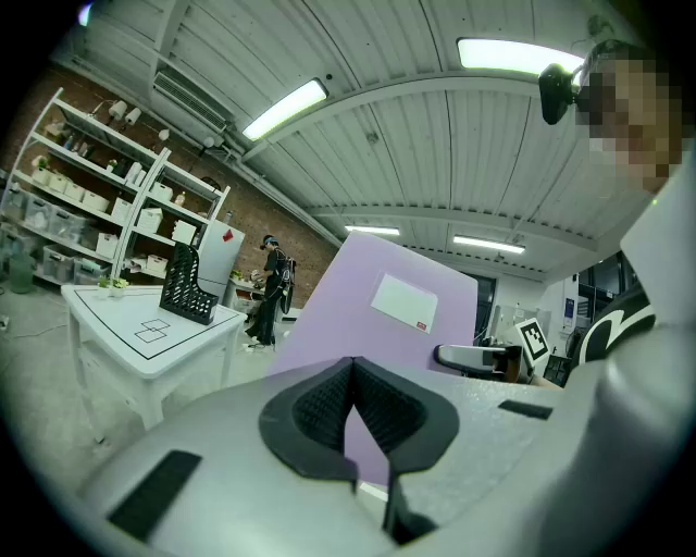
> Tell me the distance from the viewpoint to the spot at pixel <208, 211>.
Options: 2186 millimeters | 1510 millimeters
2186 millimeters
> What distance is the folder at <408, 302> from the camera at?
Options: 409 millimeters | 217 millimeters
217 millimeters
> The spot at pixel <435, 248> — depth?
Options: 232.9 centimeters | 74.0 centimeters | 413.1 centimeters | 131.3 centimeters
413.1 centimeters
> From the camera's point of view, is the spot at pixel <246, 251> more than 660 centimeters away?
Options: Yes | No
No
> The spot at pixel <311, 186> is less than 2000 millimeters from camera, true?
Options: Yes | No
No
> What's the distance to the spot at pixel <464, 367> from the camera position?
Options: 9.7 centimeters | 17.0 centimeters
17.0 centimeters
